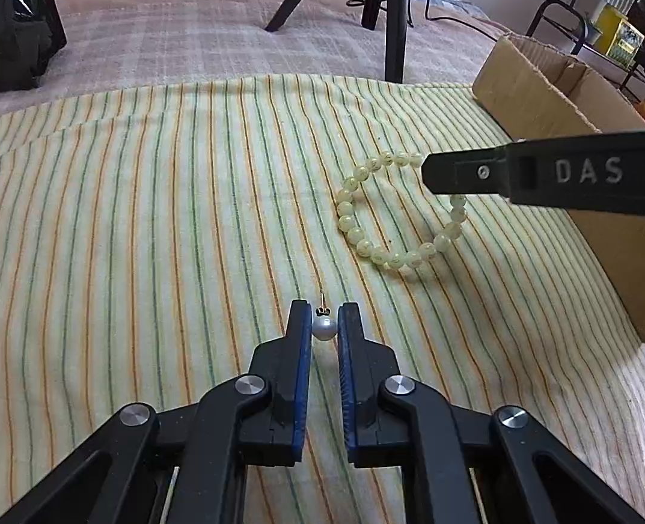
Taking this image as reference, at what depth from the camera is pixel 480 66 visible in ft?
1.107

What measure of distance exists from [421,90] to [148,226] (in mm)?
232

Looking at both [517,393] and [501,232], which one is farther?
[501,232]

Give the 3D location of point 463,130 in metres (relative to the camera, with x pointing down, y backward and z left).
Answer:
(-0.093, -0.241, -0.102)

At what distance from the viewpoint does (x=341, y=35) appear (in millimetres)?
298

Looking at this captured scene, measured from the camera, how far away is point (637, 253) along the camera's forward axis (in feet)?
0.545

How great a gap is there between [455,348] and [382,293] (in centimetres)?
3.9

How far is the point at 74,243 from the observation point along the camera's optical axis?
0.429 ft

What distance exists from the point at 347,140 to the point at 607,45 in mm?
2229

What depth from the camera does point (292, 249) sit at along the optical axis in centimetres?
15.5

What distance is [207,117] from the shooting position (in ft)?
0.615

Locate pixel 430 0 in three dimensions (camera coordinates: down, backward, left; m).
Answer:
(-0.468, -0.528, -0.200)

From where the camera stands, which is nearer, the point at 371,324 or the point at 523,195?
the point at 523,195

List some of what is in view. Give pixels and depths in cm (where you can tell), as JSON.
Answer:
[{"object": "bead bracelet", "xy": [380, 249]}, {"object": "striped cloth", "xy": [80, 261], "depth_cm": 12.7}, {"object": "pearl earring", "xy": [324, 330], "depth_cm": 12.8}]

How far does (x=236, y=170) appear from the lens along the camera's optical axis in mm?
171

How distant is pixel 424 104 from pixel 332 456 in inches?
9.44

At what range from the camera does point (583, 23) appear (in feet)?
3.710

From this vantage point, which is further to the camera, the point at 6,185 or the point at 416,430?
the point at 6,185
